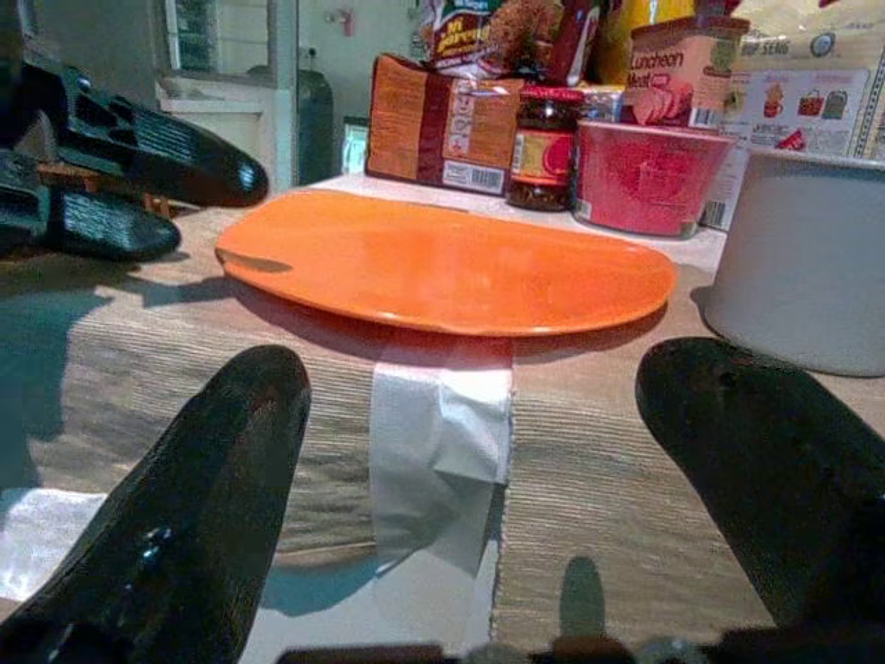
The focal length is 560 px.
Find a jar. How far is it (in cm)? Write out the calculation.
Location: (548, 109)
Edge pixels: (515, 144), (571, 152)
Size in the image = √((571 - 515)² + (152 - 144)²) = 57 px
Actual size ≈ 5.4 cm
Depth = focal length · actual size / size in the image = 560 · 5.4 / 57 = 53.1 cm
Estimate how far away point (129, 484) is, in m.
0.065
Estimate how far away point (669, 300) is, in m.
0.297
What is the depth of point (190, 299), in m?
0.231
